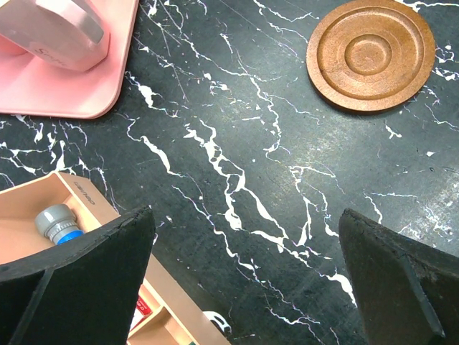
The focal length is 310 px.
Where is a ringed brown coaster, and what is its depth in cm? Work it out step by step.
Pixel: (371, 49)
Endpoints: (307, 55), (434, 55)
Apparent span = 434 − 307 = 127 px
Actual span ≈ 10.8 cm
Distance from the camera = focal length × actual span / apparent span = 310 × 10.8 / 127 = 26.4 cm
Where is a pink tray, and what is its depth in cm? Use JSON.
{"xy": [8, 84], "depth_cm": 36.5}
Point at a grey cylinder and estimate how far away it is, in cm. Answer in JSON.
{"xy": [56, 219], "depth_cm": 28.9}
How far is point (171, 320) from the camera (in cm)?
26.7
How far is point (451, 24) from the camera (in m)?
0.273
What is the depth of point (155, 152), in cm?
31.2
